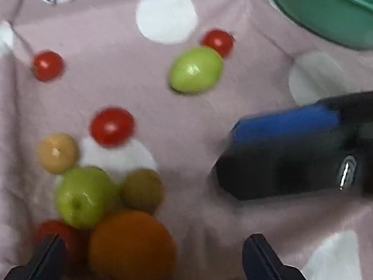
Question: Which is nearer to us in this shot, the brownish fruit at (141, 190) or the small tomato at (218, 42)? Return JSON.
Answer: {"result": "brownish fruit"}

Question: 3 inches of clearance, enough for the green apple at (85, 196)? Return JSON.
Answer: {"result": true}

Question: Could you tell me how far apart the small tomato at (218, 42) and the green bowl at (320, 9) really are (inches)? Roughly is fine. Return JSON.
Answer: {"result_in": 6}

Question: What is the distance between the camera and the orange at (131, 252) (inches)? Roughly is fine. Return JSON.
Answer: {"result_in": 5}

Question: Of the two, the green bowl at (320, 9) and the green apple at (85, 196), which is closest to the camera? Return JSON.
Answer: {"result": "green apple"}

